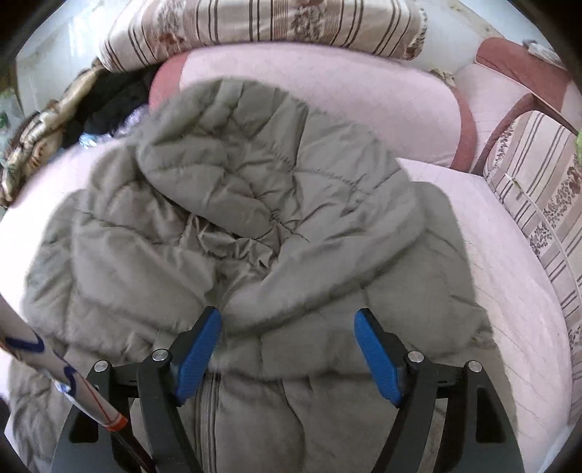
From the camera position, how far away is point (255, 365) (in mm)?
116

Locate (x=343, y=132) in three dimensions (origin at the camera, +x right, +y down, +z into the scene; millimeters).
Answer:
(48, -101, 171)

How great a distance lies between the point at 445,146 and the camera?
0.381m

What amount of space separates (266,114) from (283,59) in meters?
0.288

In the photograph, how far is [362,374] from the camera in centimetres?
12.3

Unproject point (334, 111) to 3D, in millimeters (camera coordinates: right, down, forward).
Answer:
(85, -254, 351)

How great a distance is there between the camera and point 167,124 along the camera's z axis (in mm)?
116

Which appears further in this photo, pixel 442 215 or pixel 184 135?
pixel 442 215

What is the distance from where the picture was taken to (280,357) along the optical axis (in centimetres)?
11.9

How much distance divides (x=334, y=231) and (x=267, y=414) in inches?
4.71

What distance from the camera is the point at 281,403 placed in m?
0.113

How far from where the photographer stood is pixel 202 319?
9.4 centimetres

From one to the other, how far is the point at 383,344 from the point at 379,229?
0.075 m

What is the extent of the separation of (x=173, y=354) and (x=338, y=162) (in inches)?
6.09

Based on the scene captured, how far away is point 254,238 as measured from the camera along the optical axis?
13.4 centimetres

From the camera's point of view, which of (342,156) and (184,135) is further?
(342,156)

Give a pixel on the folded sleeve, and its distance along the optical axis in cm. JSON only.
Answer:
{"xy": [327, 276], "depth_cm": 12.3}

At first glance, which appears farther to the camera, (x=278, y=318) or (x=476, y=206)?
(x=476, y=206)

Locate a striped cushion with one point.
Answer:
(538, 189)
